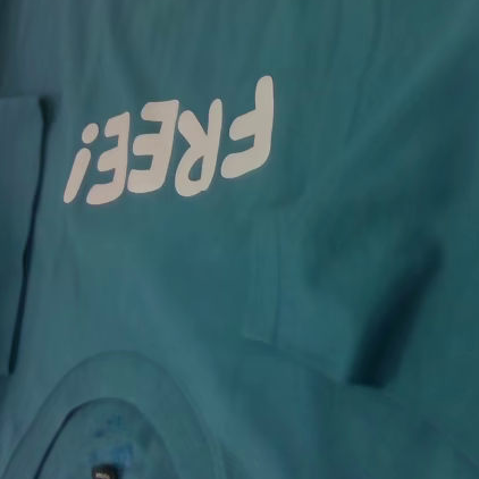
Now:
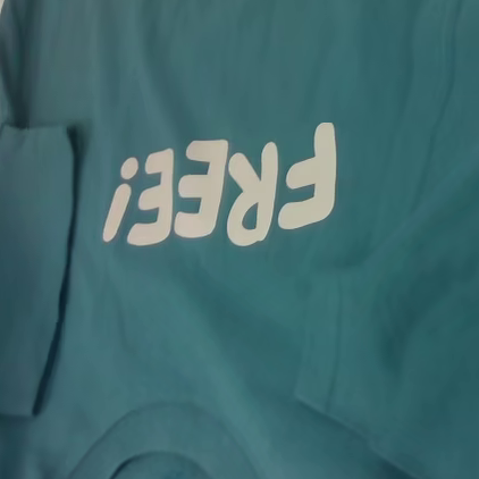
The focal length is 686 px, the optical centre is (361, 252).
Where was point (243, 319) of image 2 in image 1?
[185, 266]
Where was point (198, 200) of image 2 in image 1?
[149, 157]
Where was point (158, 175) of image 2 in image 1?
[115, 137]
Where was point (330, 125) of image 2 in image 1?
[269, 78]
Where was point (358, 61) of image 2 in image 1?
[296, 17]
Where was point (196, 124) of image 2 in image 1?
[152, 86]
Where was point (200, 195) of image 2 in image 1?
[152, 153]
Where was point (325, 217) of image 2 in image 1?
[261, 164]
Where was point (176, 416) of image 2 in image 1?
[121, 362]
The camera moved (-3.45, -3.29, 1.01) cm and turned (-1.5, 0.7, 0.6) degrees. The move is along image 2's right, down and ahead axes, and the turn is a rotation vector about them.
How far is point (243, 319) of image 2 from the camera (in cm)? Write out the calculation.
In image 1: (185, 266)
Lens distortion: small
Corrected for the turn = (185, 266) rotated by (1.5, -0.7, -0.6) degrees = (176, 250)
Disparity in y = 250 - 319 = -69 px
Pixels from centre = 250 - 252 = -2 px
Depth = (focal length * move down - pixels from centre * move ahead) / disparity = (686 * (-3.29) - (-2) * 1.01) / (-69) = (-2256.94 - (-2.02)) / (-69) = -2254.92 / (-69) = 32.7 cm
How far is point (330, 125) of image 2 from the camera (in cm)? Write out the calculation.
In image 1: (269, 78)
Lens distortion: small
Corrected for the turn = (269, 78) rotated by (1.5, -0.7, -0.6) degrees = (258, 59)
Disparity in x = 258 - 330 = -72 px
Pixels from centre = 258 - 361 = -103 px
Depth = (focal length * move right - pixels from centre * move ahead) / disparity = (686 * (-3.45) - (-103) * 1.01) / (-72) = (-2366.7 - (-104.03)) / (-72) = -2262.67 / (-72) = 31.4 cm
